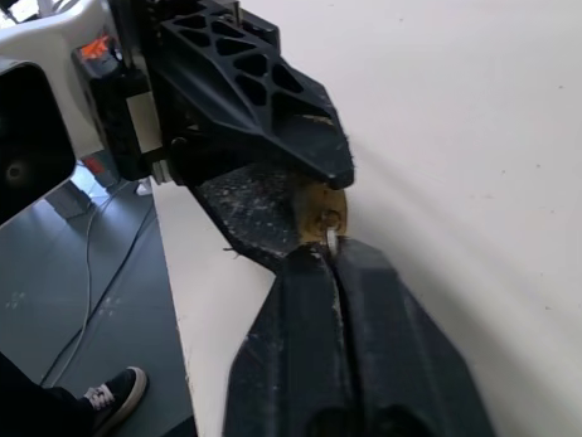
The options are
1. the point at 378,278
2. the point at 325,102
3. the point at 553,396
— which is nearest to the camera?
the point at 378,278

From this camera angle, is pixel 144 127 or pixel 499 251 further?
pixel 499 251

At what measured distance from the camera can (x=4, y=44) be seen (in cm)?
12.5

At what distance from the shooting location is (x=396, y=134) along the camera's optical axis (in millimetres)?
273

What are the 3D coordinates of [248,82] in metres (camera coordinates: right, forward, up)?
(-0.010, 0.116, 0.032)

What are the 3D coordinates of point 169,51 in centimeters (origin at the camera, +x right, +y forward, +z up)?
(-2.9, 11.9, 4.1)

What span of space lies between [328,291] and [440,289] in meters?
0.140

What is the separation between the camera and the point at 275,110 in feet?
0.364

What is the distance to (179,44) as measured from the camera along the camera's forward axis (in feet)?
0.389

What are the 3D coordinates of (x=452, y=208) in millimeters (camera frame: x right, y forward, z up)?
(73, 225, 5)

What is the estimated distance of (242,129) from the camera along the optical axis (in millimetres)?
110

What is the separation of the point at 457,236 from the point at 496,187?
30 mm

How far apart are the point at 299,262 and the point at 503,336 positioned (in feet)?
0.417

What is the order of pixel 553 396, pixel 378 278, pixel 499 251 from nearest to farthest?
pixel 378 278
pixel 553 396
pixel 499 251

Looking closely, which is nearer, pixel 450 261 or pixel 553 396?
pixel 553 396

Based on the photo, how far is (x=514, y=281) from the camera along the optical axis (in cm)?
19.0

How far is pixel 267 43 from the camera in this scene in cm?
12.7

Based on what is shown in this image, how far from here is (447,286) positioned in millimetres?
201

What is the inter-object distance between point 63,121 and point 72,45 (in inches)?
0.81

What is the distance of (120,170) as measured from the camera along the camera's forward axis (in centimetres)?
13.7

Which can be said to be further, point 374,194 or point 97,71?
point 374,194

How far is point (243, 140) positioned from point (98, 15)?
0.058 metres

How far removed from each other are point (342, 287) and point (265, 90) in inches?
2.18
